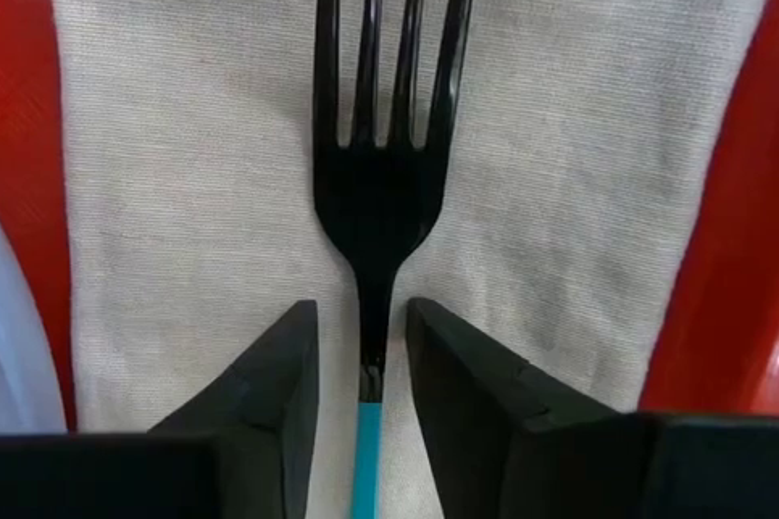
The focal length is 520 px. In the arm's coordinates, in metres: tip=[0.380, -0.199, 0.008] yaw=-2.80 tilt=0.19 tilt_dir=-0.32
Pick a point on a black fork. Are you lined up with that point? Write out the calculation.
Black fork: at (381, 181)
Where the gripper would land: (364, 316)
Gap right in the picture ≈ 0.003 m
Gap up in the picture ≈ 0.029 m
Picture right, in the arm's axes = (cos(yaw), sin(yaw)) = (cos(-2.80), sin(-2.80)) = (-0.942, -0.335)
Picture up, in the arm's axes = (-sin(yaw), cos(yaw)) = (0.335, -0.942)
Move = gap right × picture right + gap up × picture up = 0.003 × (-0.942, -0.335) + 0.029 × (0.335, -0.942) = (0.007, -0.028) m
Target = tip + move = (0.380, -0.199) + (0.007, -0.028) = (0.387, -0.227) m
Distance to move = √(0.007² + (-0.028)²) = 0.029 m
Lined up (within 0.02 m)? 0.029 ≥ 0.02, so no
